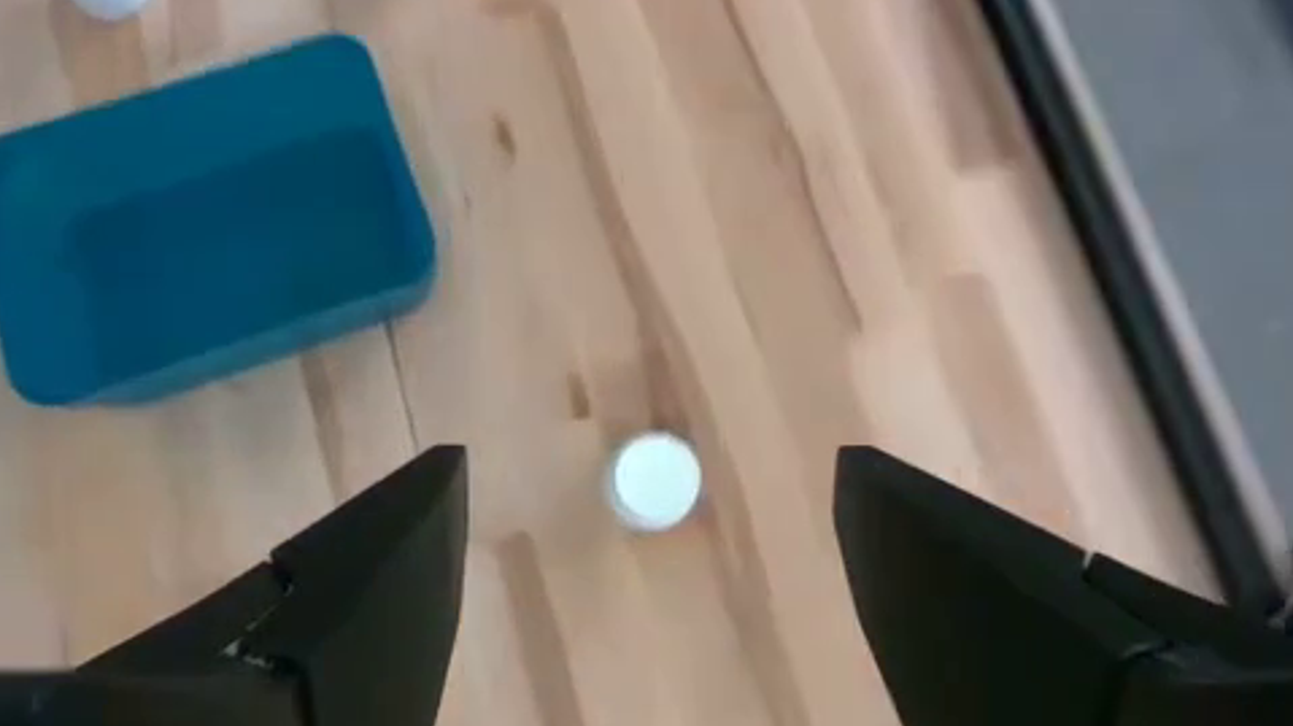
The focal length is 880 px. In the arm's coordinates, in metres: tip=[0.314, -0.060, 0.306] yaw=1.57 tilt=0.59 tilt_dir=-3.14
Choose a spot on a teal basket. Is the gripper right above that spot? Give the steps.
Teal basket: at (201, 225)
Where the gripper would land: (615, 536)
Offset right in the image ~ -0.211 m
Offset up in the image ~ 0.153 m
Image right, in the arm's axes = (cos(yaw), sin(yaw)) = (cos(1.57), sin(1.57)) = (0.001, 1.000)
Image up, in the arm's axes = (-sin(yaw), cos(yaw)) = (-1.000, 0.001)
Move = offset right * image right + offset up * image up = -0.211 * (0.001, 1.000) + 0.153 * (-1.000, 0.001) = (-0.153, -0.211) m
Goal = tip + move = (0.314, -0.060) + (-0.153, -0.211) = (0.161, -0.271) m
Length of the move = sqrt((-0.153)**2 + (-0.211)**2) = 0.261 m
Lined up (within 0.02 m)? 0.261 >= 0.02, so no
